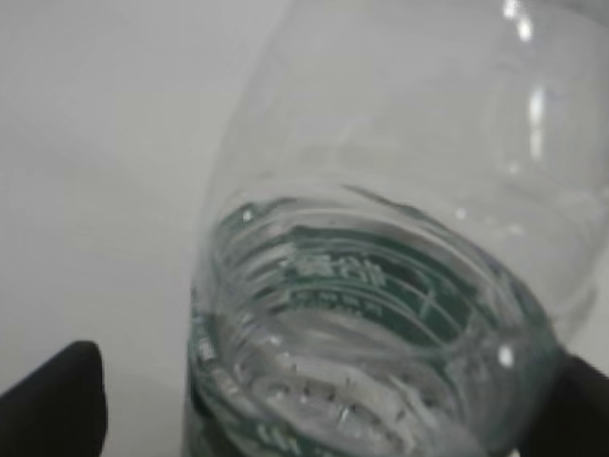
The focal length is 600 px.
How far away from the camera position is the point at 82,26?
1.299ft

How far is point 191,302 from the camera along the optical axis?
21.5cm

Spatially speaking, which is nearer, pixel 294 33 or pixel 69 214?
pixel 69 214

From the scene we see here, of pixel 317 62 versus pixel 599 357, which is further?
pixel 317 62

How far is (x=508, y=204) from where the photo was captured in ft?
1.037

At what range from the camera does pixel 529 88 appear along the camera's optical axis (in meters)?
0.452

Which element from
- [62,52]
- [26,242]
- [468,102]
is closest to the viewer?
[26,242]

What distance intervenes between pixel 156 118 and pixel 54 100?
53mm

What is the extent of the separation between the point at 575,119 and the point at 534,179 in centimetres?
10.5

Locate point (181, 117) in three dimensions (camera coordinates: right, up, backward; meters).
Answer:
(-0.067, 0.061, -0.323)

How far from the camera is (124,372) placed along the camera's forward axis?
18.8 centimetres

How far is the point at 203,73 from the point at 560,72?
0.296m

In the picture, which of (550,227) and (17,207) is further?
(550,227)

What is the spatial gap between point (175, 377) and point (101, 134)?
153 millimetres

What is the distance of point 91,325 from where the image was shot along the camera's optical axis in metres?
0.201

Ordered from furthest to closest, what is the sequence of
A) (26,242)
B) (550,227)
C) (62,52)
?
(62,52)
(550,227)
(26,242)

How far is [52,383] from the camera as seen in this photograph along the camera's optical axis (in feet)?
0.294

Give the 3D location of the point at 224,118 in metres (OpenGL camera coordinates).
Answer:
(-0.045, 0.062, -0.333)

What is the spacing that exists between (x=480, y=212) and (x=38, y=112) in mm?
230

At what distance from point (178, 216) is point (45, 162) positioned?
6.9 cm

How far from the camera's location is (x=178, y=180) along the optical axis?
0.274 meters

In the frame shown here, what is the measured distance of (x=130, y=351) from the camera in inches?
7.67

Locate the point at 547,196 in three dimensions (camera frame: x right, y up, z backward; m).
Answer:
(0.132, 0.018, -0.329)
